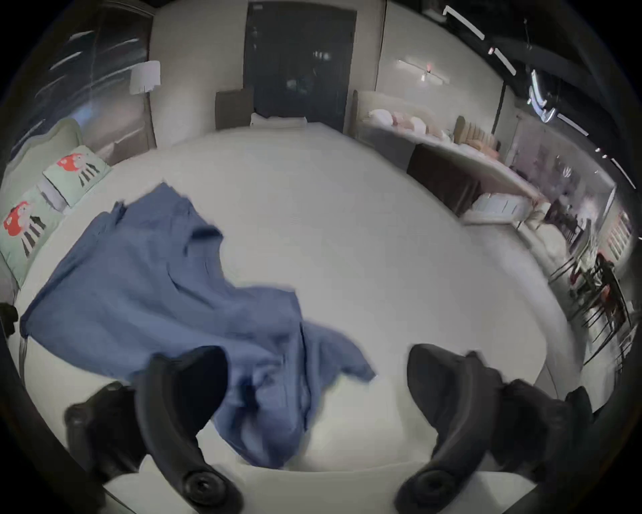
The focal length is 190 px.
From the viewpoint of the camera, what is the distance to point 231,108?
126.6 cm

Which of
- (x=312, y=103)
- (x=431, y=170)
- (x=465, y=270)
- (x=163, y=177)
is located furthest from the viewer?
(x=312, y=103)

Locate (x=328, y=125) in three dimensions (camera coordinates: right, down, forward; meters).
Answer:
(0.108, -2.004, 2.427)

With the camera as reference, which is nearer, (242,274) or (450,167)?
(242,274)

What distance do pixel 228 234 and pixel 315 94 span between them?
2.866m

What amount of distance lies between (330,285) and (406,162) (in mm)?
1749

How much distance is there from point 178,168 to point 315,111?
8.511 ft

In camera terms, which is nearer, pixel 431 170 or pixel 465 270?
pixel 465 270

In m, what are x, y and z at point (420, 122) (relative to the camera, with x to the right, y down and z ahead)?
(1.481, -2.003, 2.103)

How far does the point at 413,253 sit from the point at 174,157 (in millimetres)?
812

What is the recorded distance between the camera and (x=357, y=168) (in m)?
0.460

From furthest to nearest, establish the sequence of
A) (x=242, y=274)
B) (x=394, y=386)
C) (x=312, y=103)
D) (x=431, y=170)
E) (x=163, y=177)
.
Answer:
(x=312, y=103), (x=431, y=170), (x=163, y=177), (x=242, y=274), (x=394, y=386)

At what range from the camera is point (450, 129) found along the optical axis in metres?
2.655

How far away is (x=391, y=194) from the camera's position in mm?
377

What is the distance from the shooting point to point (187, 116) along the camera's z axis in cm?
161.6

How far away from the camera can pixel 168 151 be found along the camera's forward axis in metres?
0.586

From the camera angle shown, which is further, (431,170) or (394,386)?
(431,170)

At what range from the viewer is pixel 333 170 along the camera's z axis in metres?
0.425

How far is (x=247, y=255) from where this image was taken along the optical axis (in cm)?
21.4

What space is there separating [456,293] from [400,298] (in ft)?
0.319

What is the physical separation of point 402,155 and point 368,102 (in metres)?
1.319

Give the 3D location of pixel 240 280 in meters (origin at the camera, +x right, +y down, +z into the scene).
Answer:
(-0.085, 0.023, 0.188)

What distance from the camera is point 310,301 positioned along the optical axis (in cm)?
18.4
